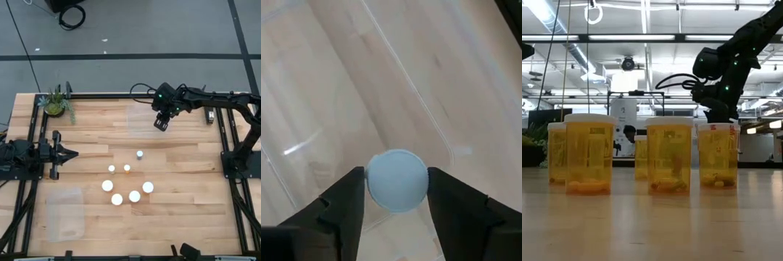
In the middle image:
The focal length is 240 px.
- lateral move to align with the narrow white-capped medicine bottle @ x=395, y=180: left by 1 mm
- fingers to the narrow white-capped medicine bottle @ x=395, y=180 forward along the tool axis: 8 mm
